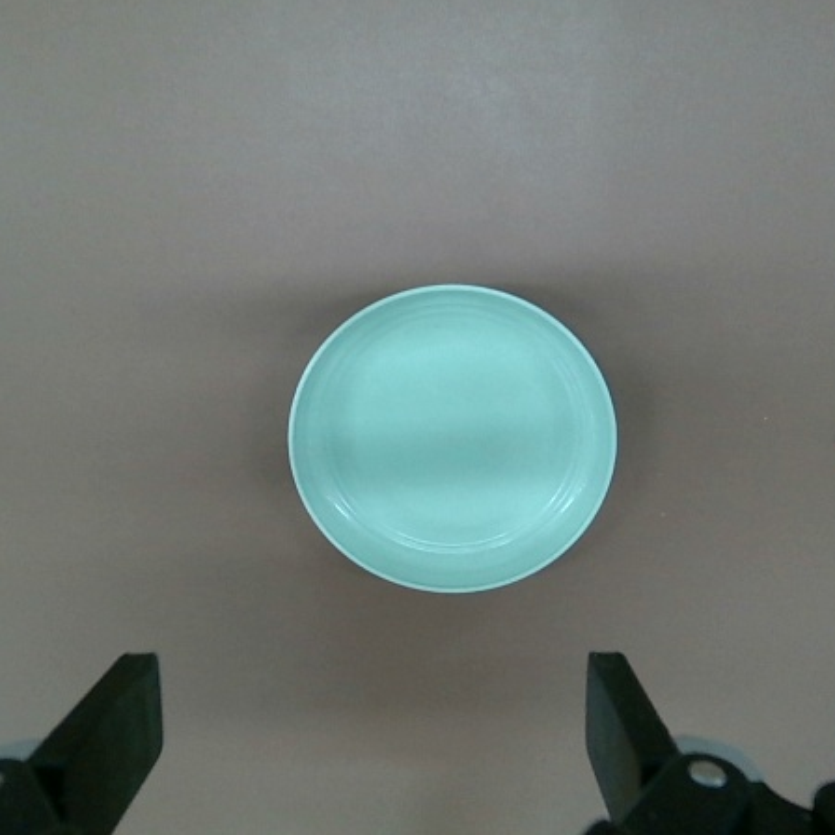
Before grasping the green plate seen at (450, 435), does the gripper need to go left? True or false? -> False
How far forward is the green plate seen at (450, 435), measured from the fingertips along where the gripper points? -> 294 mm
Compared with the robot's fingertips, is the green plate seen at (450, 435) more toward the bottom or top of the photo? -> Top
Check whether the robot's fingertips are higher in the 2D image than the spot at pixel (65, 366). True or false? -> False
